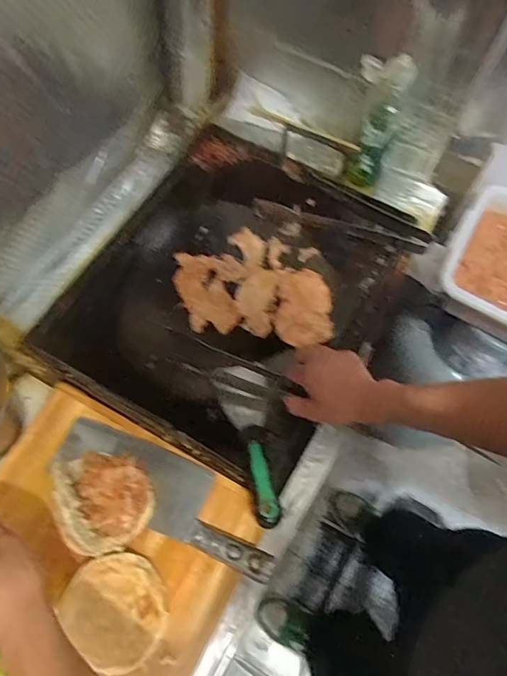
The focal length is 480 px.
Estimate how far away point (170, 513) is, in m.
0.585
